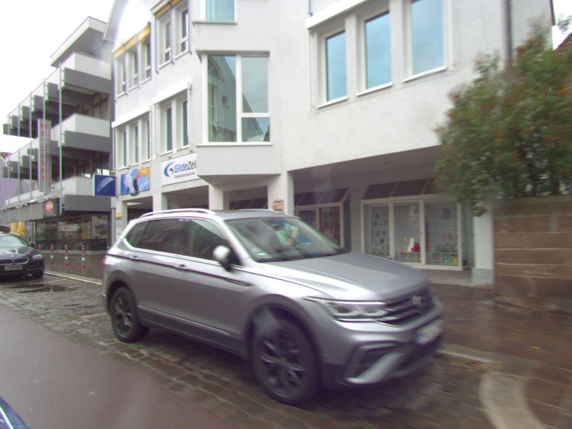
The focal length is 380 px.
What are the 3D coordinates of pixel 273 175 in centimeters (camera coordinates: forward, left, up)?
(1119, 35, 110)

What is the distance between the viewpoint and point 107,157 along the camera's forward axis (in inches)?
965

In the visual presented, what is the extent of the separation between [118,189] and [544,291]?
1869 cm

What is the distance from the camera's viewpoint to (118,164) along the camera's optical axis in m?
19.5

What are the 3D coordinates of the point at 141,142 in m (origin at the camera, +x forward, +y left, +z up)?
(17.81, 6.57, 3.19)

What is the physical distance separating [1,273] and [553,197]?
1408cm

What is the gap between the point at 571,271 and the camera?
514 cm

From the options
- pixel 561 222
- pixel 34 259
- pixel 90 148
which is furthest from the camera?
pixel 90 148

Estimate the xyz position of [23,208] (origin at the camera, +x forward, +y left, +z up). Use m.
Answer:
(27.17, 18.06, 0.37)

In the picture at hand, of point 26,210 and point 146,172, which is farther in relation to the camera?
point 26,210

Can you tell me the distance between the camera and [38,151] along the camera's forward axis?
86.5ft

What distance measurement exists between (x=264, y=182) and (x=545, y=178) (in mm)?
7541

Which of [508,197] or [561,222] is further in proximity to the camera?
[508,197]

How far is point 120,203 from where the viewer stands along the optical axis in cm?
1917

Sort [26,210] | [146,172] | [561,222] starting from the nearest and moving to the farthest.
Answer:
[561,222] → [146,172] → [26,210]

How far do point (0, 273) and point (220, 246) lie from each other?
36.7 feet

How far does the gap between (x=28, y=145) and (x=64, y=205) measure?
9228mm

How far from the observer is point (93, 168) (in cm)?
2577

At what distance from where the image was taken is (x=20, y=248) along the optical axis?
1283 cm

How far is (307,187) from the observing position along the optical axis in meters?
14.0

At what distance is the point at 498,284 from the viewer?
713 cm

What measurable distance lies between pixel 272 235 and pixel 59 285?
346 inches

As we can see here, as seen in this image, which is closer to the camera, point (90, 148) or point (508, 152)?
point (508, 152)
